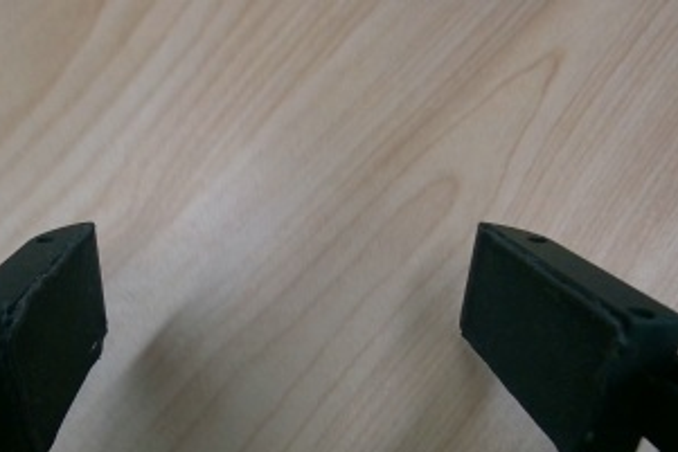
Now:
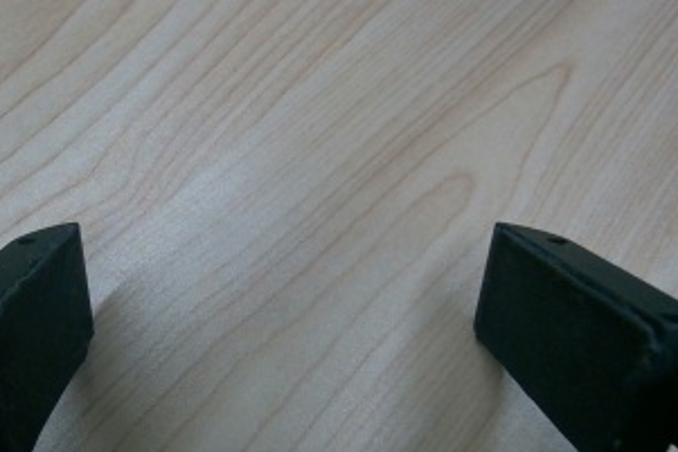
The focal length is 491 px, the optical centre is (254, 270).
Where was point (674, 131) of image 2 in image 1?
[669, 115]
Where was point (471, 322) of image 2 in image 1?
[456, 322]
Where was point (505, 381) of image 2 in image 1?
[487, 378]
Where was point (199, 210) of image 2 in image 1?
[196, 231]
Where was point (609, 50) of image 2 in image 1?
[601, 35]
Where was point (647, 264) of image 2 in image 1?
[634, 256]
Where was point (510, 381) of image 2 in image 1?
[491, 378]
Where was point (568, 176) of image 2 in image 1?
[554, 171]
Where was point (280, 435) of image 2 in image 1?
[274, 436]
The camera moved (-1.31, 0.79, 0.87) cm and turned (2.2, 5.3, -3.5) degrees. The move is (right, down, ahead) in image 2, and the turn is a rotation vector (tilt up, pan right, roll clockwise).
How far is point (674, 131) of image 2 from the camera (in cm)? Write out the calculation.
In image 1: (669, 115)
Lens distortion: small
With the camera's turn undone = (669, 115) rotated by (-2.2, -5.3, 3.5) degrees = (600, 168)
Shift in x = 600 - 674 = -74 px
Pixels from centre = 600 - 254 = 346 px
Depth = (focal length · move right - pixels from centre · move ahead) / shift = (491 · (-1.31) - 346 · 0.87) / (-74) = (-643.21 - 301.02) / (-74) = -944.23 / (-74) = 12.8 cm
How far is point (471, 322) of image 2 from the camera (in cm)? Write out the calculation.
In image 1: (456, 322)
Lens distortion: small
With the camera's turn undone = (456, 322) rotated by (-2.2, -5.3, 3.5) degrees = (402, 350)
Shift in x = 402 - 471 = -69 px
Pixels from centre = 402 - 254 = 148 px
Depth = (focal length · move right - pixels from centre · move ahead) / shift = (491 · (-1.31) - 148 · 0.87) / (-69) = (-643.21 - 128.76) / (-69) = -771.97 / (-69) = 11.2 cm
